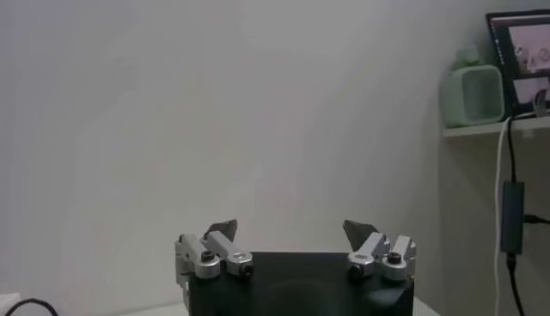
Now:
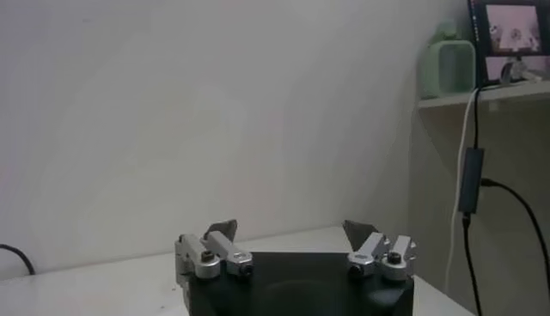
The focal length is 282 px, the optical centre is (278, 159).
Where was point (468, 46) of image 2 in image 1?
[493, 71]
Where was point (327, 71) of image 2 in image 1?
[346, 106]
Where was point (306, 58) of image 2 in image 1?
[323, 95]
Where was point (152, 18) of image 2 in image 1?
[172, 68]
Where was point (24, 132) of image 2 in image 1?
[54, 185]
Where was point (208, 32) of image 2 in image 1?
[225, 77]
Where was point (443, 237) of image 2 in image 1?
[484, 273]
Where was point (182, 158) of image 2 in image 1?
[204, 202]
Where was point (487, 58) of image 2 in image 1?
[515, 81]
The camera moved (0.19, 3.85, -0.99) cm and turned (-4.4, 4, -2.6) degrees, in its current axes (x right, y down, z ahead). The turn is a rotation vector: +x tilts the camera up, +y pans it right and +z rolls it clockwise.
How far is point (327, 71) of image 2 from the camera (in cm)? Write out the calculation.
Match in image 1: (346, 106)
Lens distortion: small
Corrected for the turn = (346, 106) rotated by (4.4, -4, 2.6) degrees = (329, 87)
Parallax in y = 87 − 71 = 16 px
Pixels from centre = 87 − 159 = -72 px
Depth = (focal length × move down − pixels from centre × move ahead) / parallax = (282 × 3.85 − (-72) × (-0.99)) / 16 = (1085.7 − 71.28) / 16 = 1014.42 / 16 = 63.4 cm
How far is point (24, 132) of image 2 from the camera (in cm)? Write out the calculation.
Match in image 1: (54, 185)
Lens distortion: small
Corrected for the turn = (54, 185) rotated by (4.4, -4, 2.6) degrees = (20, 153)
Parallax in y = 153 − 132 = 21 px
Pixels from centre = 153 − 159 = -6 px
Depth = (focal length × move down − pixels from centre × move ahead) / parallax = (282 × 3.85 − (-6) × (-0.99)) / 21 = (1085.7 − 5.94) / 21 = 1079.76 / 21 = 51.4 cm
